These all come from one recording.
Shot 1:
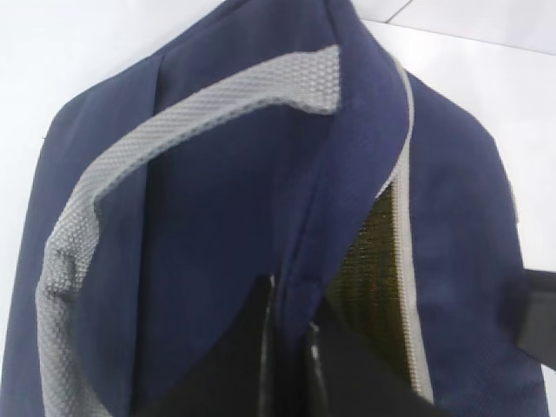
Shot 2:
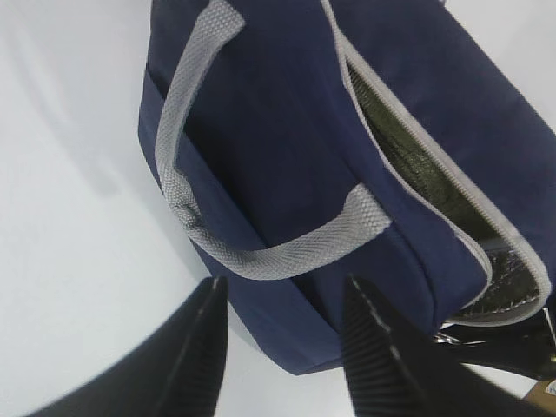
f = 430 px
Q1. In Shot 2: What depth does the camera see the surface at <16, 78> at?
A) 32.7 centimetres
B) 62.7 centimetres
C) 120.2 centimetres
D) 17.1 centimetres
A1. A)

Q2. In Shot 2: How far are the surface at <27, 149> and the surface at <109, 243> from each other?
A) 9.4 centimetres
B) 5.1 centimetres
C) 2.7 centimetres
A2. A)

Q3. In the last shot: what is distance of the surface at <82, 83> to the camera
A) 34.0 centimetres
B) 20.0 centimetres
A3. A)

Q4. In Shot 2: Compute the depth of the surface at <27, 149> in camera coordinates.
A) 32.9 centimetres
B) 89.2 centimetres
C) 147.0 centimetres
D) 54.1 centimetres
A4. A)

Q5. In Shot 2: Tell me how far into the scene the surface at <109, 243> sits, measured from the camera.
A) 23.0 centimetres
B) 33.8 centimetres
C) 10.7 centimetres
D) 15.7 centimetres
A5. B)

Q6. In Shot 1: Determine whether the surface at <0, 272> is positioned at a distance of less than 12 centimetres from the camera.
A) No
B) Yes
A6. A)

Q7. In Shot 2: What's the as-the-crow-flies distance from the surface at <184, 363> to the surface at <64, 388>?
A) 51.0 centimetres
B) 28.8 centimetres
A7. B)

